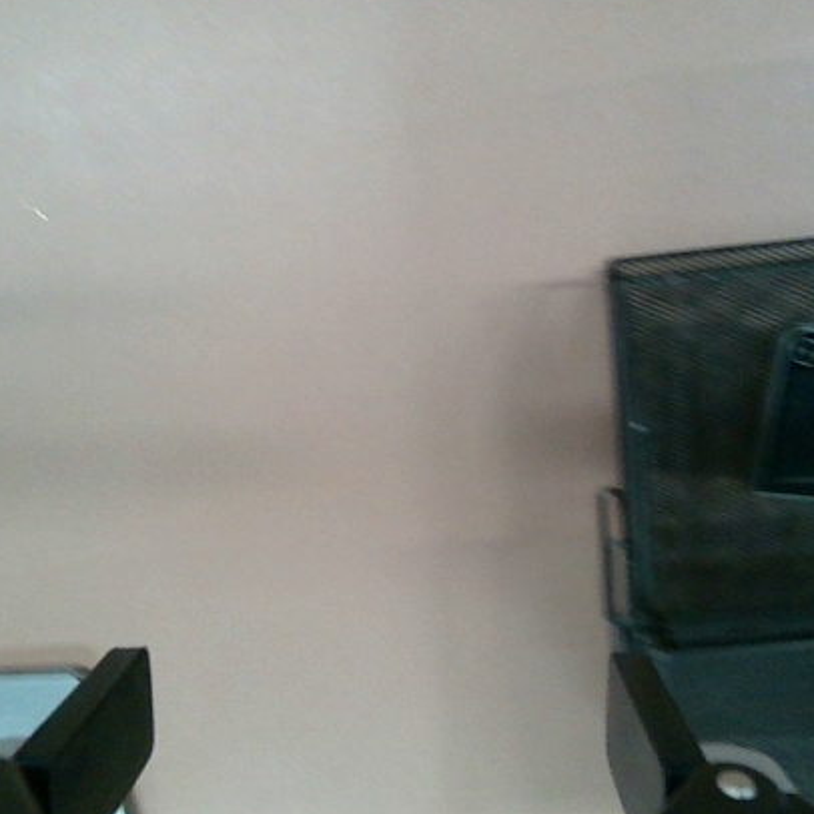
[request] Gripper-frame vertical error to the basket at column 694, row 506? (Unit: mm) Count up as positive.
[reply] -42
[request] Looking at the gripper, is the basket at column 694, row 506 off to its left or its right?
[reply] right
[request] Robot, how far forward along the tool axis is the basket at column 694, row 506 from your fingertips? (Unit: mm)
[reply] 287
